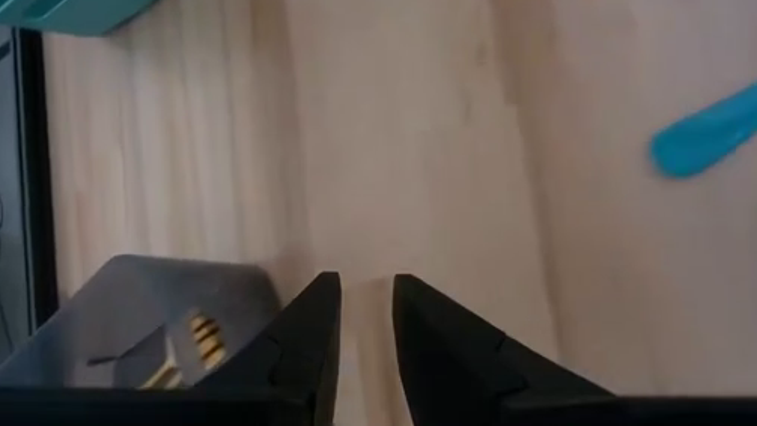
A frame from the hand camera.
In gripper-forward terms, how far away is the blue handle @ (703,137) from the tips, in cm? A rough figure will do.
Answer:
7cm
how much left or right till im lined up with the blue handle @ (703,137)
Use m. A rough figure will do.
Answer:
right: 0.12m
